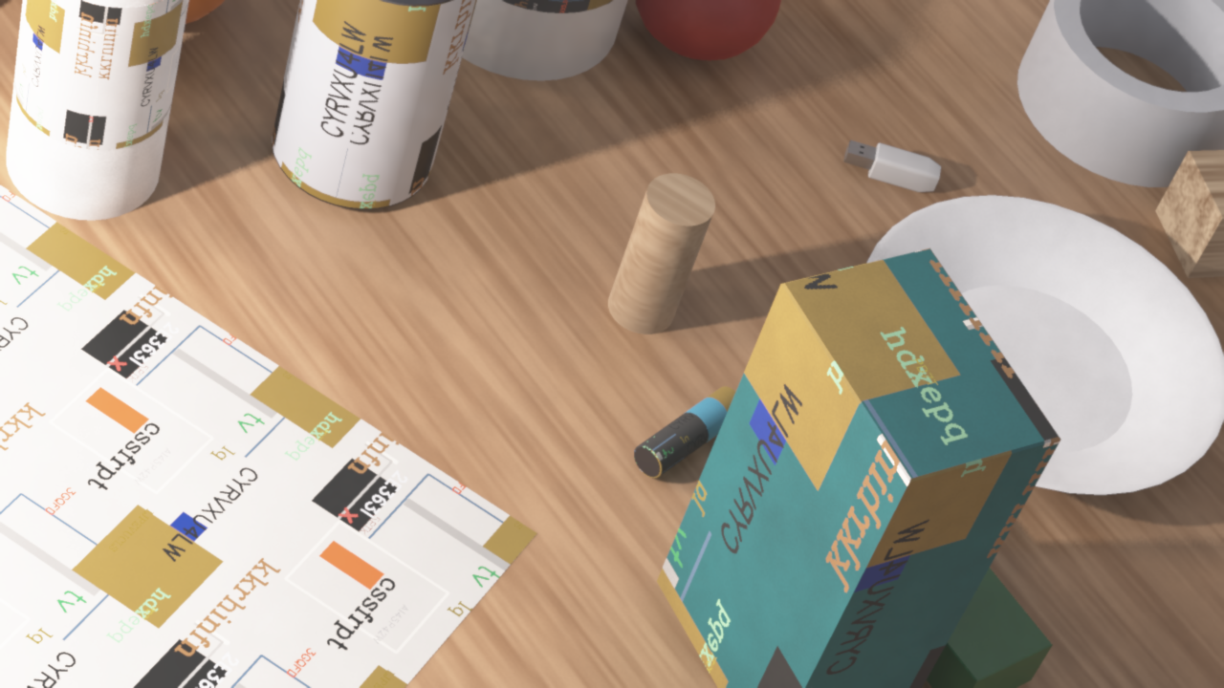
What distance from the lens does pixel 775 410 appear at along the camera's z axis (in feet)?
3.191

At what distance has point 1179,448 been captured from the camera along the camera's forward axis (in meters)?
1.159

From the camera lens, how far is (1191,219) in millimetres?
1245

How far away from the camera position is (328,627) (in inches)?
40.59

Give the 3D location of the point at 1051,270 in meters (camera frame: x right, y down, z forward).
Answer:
(0.185, -0.031, 1.222)

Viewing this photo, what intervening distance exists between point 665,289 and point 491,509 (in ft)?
0.393

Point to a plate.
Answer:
(1082, 334)

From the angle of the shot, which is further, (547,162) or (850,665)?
(547,162)

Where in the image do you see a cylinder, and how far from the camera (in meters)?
[661, 253], 1.121 meters

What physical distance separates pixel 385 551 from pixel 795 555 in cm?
16.3

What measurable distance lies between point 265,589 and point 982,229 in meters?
0.360

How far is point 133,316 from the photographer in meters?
1.102

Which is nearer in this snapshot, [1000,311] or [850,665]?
[850,665]

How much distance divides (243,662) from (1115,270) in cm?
42.4

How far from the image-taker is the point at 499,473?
1094mm

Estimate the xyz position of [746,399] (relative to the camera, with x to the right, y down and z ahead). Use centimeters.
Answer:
(4.6, 1.9, 98.9)

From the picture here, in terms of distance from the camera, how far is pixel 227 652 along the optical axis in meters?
1.014

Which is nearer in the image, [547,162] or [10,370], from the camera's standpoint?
[10,370]

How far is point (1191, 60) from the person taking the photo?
132.3 centimetres
